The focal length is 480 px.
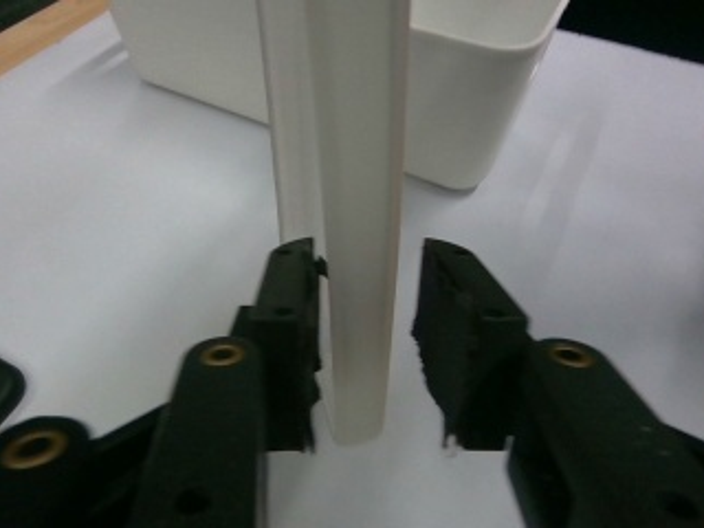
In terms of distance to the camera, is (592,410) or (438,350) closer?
(592,410)

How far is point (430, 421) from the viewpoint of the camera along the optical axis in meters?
0.207

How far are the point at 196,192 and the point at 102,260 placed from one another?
0.067 meters

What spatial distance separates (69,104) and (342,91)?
1.107ft

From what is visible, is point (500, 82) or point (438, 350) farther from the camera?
point (500, 82)

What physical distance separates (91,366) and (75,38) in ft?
1.023

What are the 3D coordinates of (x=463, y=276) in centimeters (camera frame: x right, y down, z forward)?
(2.1, 0.2, 9.1)

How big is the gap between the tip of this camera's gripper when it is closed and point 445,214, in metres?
0.177

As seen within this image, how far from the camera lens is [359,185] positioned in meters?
0.082

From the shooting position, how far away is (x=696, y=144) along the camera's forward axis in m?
0.328

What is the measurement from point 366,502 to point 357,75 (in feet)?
0.549

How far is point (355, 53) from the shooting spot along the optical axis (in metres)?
0.069

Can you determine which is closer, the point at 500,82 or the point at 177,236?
the point at 500,82

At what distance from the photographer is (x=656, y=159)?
0.317 metres

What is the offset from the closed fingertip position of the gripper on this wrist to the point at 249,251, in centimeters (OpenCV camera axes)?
(-5.9, -1.3, 14.3)

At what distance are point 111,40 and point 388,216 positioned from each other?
40.0 centimetres

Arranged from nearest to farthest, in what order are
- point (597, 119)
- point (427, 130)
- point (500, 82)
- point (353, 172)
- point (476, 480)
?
point (353, 172) < point (476, 480) < point (500, 82) < point (427, 130) < point (597, 119)

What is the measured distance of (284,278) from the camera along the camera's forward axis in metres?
0.092

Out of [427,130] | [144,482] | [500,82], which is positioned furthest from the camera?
[427,130]

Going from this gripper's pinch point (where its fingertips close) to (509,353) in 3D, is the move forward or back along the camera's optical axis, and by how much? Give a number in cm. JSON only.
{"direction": "back", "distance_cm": 3.4}

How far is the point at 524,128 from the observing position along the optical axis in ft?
1.080

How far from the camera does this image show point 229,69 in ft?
0.944

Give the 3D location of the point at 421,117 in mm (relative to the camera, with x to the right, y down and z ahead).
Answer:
(35, -76, 249)

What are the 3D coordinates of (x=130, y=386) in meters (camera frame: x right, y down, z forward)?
(-0.100, 0.055, 0.208)

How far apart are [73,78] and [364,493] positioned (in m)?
0.356

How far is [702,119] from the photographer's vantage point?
0.344 m

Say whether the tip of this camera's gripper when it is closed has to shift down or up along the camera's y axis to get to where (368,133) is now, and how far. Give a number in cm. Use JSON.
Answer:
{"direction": "up", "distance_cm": 2.8}
